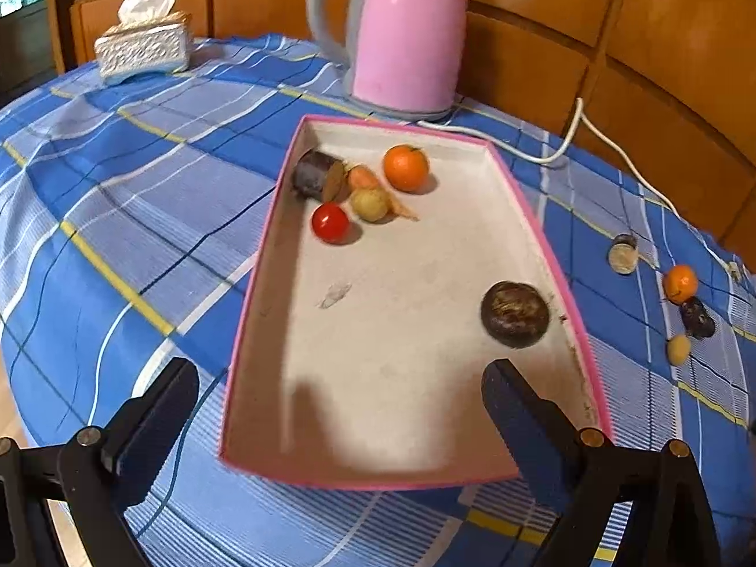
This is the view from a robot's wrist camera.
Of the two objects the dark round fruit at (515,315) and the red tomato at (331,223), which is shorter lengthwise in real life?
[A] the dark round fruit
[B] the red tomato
B
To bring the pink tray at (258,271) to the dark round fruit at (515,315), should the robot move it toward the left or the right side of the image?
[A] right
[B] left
A
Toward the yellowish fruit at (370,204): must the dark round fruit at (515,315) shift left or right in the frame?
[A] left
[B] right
A
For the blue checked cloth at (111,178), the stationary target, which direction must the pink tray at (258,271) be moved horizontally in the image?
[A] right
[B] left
B
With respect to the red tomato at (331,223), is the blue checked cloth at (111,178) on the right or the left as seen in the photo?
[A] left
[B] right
A
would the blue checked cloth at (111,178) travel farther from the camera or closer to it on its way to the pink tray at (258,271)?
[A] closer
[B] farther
A
